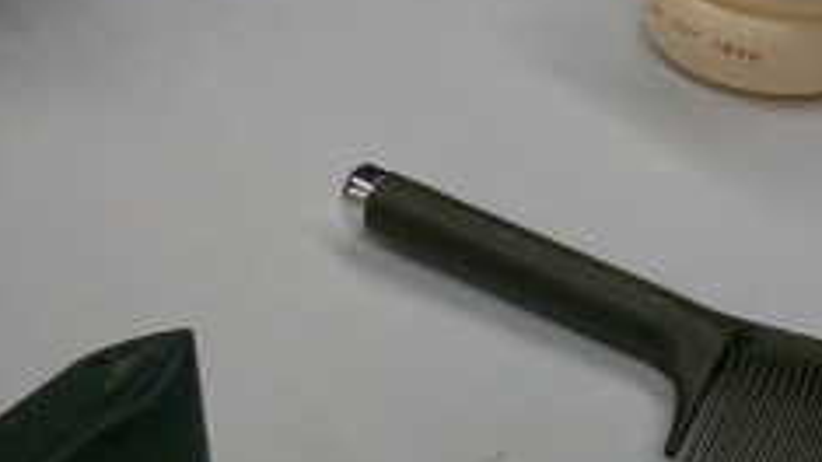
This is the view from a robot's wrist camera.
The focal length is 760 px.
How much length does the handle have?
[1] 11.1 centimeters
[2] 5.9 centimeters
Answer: [1] 11.1 centimeters
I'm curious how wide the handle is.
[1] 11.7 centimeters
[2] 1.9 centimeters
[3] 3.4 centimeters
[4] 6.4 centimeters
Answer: [2] 1.9 centimeters
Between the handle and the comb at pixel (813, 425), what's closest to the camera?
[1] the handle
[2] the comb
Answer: [2] the comb
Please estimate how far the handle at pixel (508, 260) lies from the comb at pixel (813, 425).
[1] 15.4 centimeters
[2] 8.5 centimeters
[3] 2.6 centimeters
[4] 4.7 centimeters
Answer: [2] 8.5 centimeters
